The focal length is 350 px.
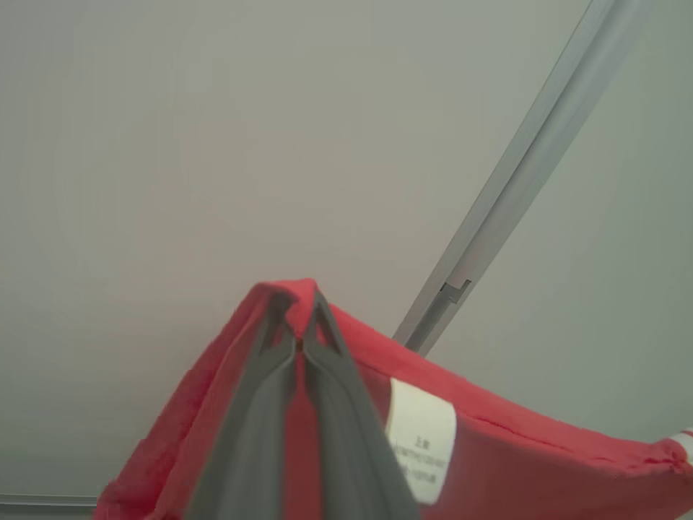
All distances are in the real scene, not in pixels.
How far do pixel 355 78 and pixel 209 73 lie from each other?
10.9 cm

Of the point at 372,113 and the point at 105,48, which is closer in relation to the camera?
the point at 105,48

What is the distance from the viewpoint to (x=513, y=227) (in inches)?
16.56

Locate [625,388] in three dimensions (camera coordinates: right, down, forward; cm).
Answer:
(51.3, 23.7, 68.7)

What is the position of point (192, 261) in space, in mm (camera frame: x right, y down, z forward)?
(-132, 1, 292)

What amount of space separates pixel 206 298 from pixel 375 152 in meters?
0.198

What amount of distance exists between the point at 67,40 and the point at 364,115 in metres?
0.210

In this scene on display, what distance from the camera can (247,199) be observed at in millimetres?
288

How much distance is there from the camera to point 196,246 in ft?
0.944

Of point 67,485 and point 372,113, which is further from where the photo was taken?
point 67,485

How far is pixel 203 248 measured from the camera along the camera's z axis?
11.43 inches

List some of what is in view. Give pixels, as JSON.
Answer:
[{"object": "garment", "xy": [507, 454]}, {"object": "white label", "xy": [420, 440]}]

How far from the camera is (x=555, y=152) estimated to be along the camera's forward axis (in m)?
0.392

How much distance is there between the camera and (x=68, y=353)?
0.282 meters

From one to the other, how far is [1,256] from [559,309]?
0.619 meters

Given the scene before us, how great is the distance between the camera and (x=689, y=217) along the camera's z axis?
1.687ft

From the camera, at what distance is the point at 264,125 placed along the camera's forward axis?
0.880 feet

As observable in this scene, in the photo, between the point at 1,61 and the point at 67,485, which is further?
the point at 67,485
